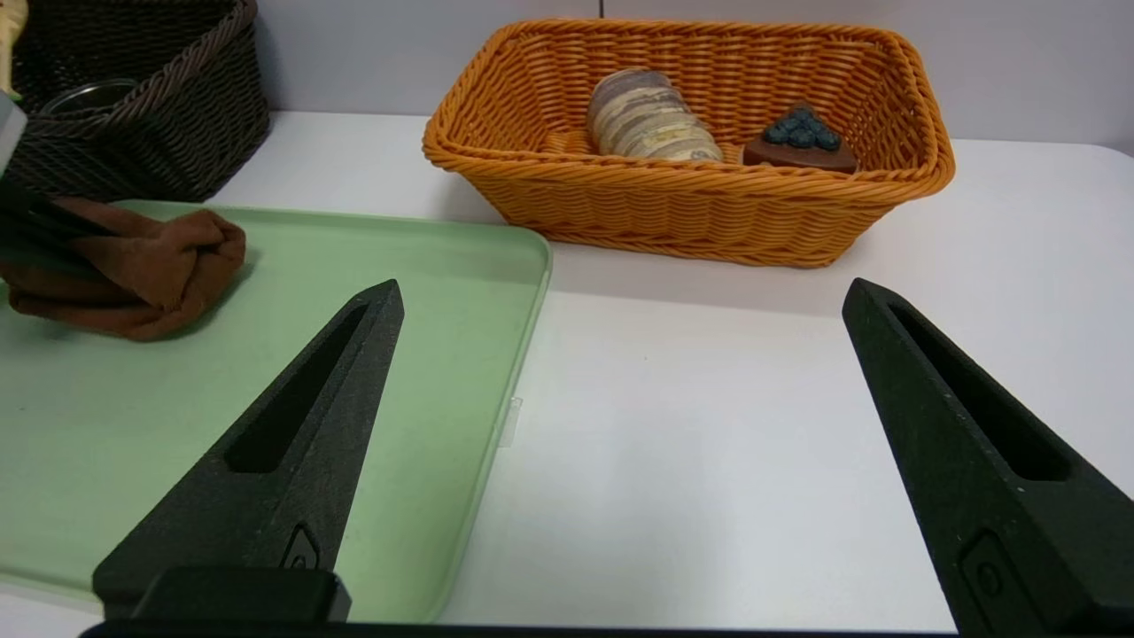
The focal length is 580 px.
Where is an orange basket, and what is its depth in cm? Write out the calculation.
Location: (691, 205)
Opposite edges: (424, 136), (952, 149)
Apparent size = √((952 − 424)² + (149 − 136)²) = 528 px
Physical size ≈ 29.5 cm
Depth = focal length × physical size ÷ apparent size = 580 × 29.5 ÷ 528 = 32.4 cm
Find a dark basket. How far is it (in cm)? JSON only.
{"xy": [203, 134], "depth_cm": 45.6}
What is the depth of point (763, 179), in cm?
29.4
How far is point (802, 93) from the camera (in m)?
0.430
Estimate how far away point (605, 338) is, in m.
0.347
